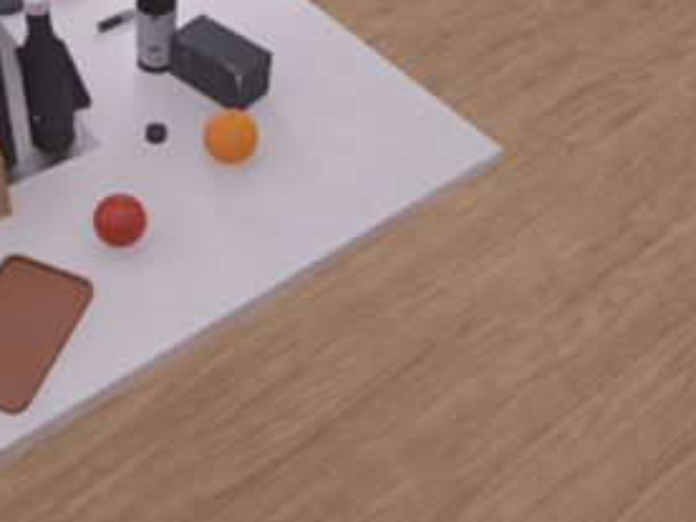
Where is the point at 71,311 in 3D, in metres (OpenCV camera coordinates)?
(-0.307, 0.057, 0.953)

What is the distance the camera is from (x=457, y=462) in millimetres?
1931

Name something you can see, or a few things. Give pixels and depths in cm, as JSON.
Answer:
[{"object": "tray", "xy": [11, 334], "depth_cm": 92.2}, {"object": "bottle", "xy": [155, 16], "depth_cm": 113.2}]

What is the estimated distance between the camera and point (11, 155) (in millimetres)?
1048

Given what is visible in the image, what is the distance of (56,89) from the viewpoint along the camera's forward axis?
1011 millimetres

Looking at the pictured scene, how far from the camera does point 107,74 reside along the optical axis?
1.199 meters

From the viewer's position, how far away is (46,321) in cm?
93.9

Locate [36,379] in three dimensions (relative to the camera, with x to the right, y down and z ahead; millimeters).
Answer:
(-322, 124, 889)

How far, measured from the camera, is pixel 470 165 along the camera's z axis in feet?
3.921

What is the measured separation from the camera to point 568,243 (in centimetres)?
235.2

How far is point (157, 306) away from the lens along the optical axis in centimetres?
98.0
